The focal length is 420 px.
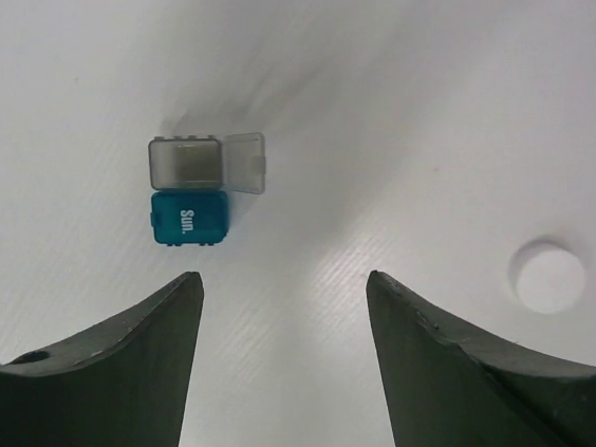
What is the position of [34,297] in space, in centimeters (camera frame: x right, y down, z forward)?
(-16.4, 4.6, 25.0)

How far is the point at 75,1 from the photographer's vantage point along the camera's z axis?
0.222 meters

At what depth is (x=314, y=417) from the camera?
26.3 cm

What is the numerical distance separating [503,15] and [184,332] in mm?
225

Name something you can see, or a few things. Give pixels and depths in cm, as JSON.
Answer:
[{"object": "cap", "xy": [546, 277], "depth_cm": 24.3}]

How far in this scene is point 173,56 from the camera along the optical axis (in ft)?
0.742

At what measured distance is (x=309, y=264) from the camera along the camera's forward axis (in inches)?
9.67

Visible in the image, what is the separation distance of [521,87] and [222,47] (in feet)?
0.539

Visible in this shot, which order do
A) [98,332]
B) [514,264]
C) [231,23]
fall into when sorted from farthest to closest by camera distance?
[514,264]
[231,23]
[98,332]

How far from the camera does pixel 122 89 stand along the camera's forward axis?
9.02 inches

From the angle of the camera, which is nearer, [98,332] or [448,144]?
[98,332]

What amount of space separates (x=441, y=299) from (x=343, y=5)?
0.175 metres

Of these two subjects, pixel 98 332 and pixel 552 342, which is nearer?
pixel 98 332

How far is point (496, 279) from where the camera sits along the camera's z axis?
0.246 meters

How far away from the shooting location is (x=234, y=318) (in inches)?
9.91

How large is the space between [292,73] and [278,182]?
2.36 inches

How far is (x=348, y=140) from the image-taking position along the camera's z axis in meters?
0.233

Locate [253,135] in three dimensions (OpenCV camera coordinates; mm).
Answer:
(-21, -40, 189)
